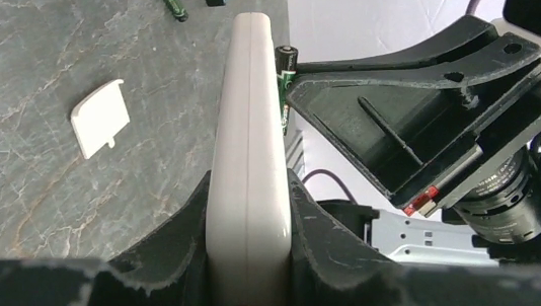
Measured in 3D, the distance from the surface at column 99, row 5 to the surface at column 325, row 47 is 566 mm.
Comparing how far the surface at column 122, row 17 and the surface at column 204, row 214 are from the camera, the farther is the surface at column 122, row 17.
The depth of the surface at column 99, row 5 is 269 mm.
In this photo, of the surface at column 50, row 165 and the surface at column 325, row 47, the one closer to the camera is the surface at column 50, row 165.
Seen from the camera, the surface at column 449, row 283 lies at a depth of 35 mm.
